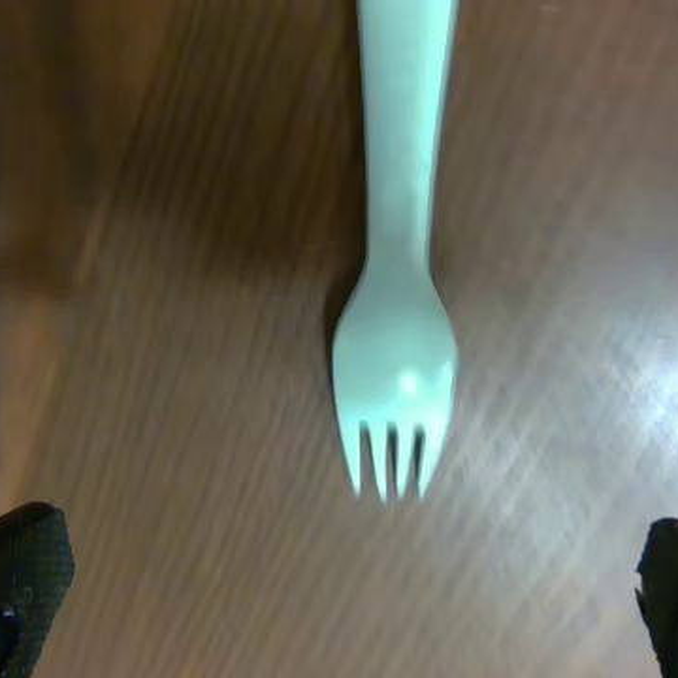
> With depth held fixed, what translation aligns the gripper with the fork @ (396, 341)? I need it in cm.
0.9 cm to the right / 1.7 cm up
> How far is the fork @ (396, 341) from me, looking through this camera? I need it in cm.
approx. 12.7 cm
